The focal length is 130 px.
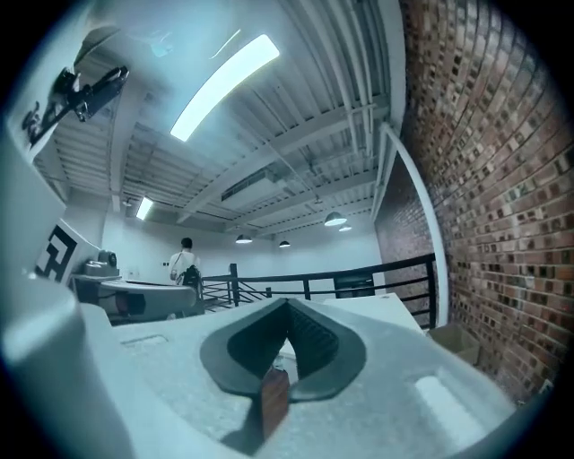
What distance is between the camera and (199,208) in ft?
9.965

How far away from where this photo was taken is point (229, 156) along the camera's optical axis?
2.074 metres

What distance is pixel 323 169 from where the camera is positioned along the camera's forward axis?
268.7 cm

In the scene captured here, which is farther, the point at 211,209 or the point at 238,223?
the point at 238,223

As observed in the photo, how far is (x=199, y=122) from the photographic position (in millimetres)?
958

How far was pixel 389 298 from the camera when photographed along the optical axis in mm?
825

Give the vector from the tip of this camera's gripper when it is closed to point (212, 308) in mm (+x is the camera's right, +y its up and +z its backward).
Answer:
(-1906, -1976, -2790)

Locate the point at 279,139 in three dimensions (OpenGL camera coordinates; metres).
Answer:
(-0.118, 1.311, -1.768)

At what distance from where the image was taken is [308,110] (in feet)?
4.753

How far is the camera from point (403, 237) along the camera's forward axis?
211.3 centimetres

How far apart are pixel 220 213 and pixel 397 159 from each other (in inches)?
183.55

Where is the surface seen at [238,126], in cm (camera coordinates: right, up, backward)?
(-68.4, 142.1, -156.0)

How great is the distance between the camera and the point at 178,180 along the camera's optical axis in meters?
2.356

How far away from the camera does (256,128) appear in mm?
1634

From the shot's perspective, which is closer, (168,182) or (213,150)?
(213,150)

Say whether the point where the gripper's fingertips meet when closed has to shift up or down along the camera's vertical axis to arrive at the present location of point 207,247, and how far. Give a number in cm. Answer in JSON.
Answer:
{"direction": "down", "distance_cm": 59.5}

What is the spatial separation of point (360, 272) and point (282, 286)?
204.78 inches

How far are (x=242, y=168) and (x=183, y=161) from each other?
1148mm

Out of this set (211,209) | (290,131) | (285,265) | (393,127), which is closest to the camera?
(393,127)

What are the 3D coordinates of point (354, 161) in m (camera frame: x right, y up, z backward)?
(1.336, 1.340, -2.375)

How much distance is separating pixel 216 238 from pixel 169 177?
2787 millimetres

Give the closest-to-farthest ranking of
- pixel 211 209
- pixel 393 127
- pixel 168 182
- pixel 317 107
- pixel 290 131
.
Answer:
1. pixel 393 127
2. pixel 317 107
3. pixel 290 131
4. pixel 168 182
5. pixel 211 209

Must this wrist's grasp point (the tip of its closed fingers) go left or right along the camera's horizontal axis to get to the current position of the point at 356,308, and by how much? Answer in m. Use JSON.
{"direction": "right", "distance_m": 0.500}

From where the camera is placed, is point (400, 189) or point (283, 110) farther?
point (400, 189)

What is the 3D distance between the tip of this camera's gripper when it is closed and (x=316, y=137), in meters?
1.974

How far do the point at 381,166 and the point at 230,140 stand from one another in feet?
8.211

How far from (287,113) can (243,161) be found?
1.057 metres
